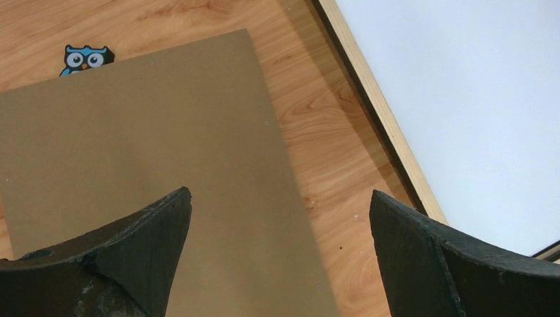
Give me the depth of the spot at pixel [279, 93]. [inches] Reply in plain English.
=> Around 14.8 inches.
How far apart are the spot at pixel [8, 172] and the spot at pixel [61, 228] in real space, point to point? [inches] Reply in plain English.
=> Straight line: 3.5 inches.
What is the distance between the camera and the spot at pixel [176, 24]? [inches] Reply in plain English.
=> Maybe 15.2 inches.
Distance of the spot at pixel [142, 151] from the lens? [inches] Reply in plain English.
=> It's roughly 14.1 inches from the lens.
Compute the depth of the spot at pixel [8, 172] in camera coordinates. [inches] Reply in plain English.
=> It's about 13.7 inches away.
